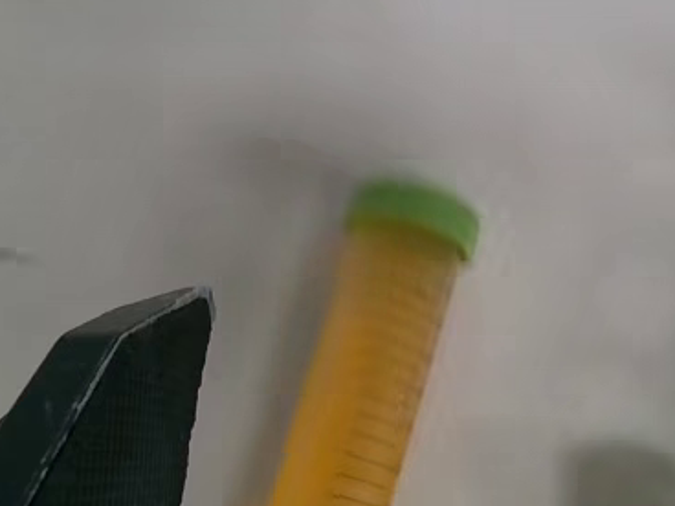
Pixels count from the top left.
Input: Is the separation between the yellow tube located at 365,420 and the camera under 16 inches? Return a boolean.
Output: true
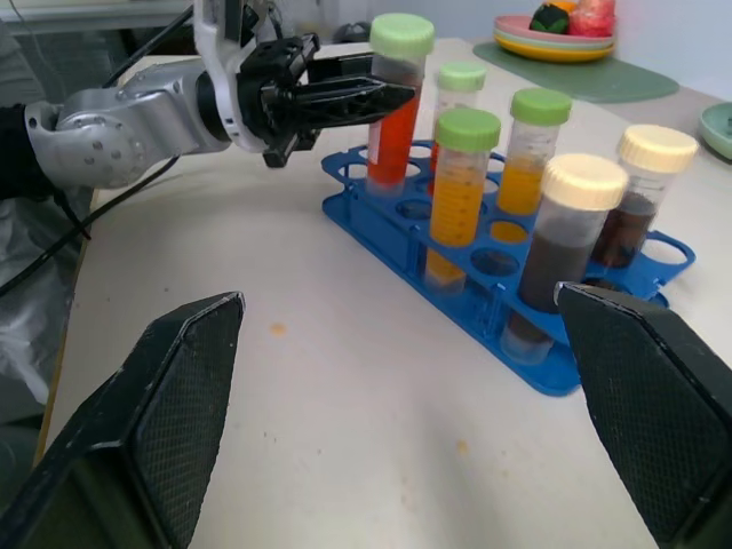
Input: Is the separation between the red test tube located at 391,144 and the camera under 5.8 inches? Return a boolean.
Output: false
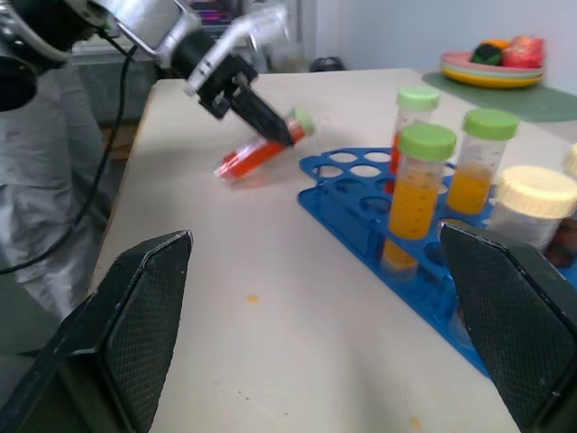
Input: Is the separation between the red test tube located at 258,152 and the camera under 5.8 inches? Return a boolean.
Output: false
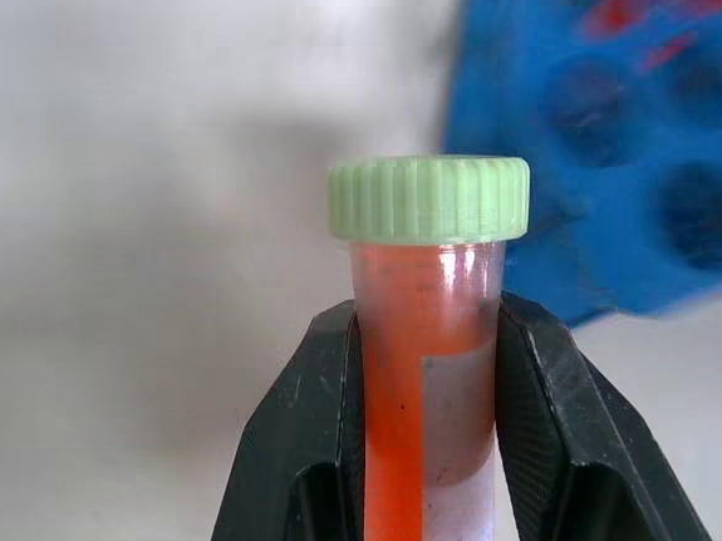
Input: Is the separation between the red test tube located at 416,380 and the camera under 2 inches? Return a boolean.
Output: false
